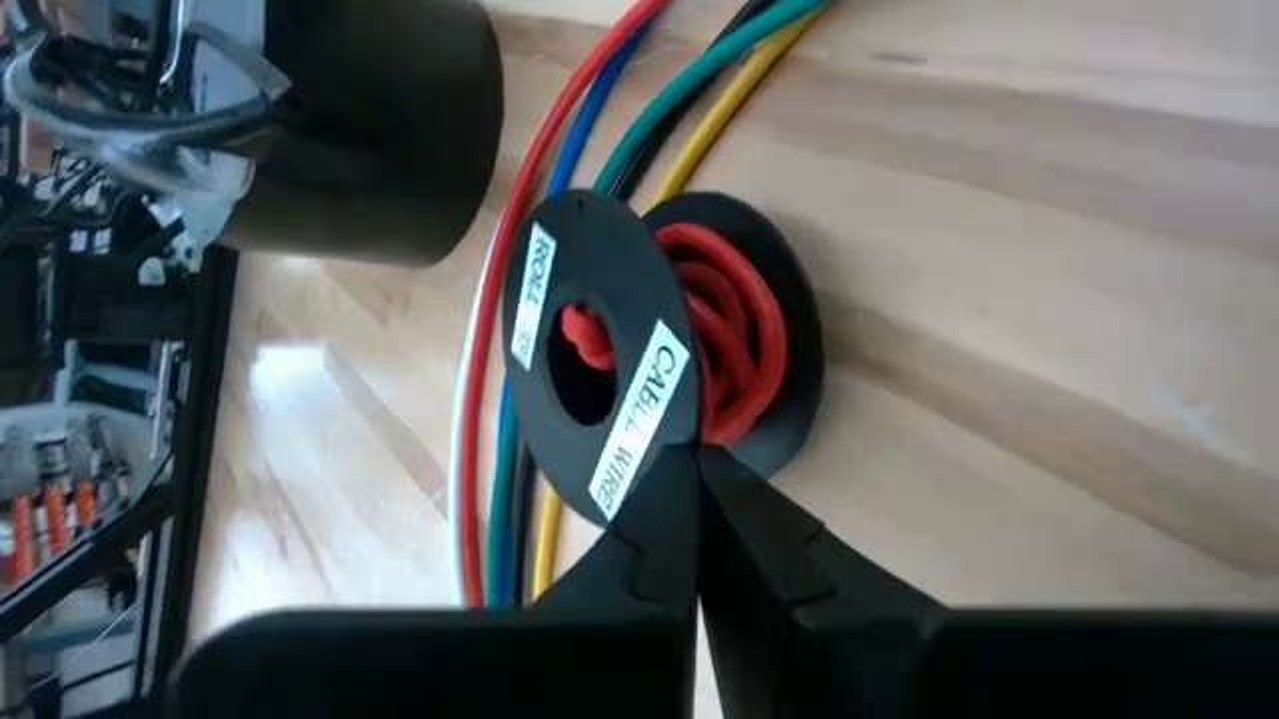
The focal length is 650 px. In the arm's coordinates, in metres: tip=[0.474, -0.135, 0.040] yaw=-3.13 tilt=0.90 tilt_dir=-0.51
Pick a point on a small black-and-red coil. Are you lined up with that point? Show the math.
Small black-and-red coil: at (680, 342)
Where the gripper would land, going straight down: (819, 449)
Gap right in the image ≈ 0.002 m
Gap up in the image ≈ 0.020 m
Image right, in the arm's axes = (cos(yaw), sin(yaw)) = (cos(-3.13), sin(-3.13)) = (-1.000, -0.012)
Image up, in the arm's axes = (-sin(yaw), cos(yaw)) = (0.012, -1.000)
Move = gap right × image right + gap up × image up = 0.002 × (-1.000, -0.012) + 0.020 × (0.012, -1.000) = (-0.002, -0.020) m
New position = tip + move = (0.474, -0.135) + (-0.002, -0.020) = (0.472, -0.155) m
Distance to move = √((-0.002)² + (-0.020)²) = 0.02010 m
Lined up (within 0.02 m)? 0.02010 ≥ 0.02, so no
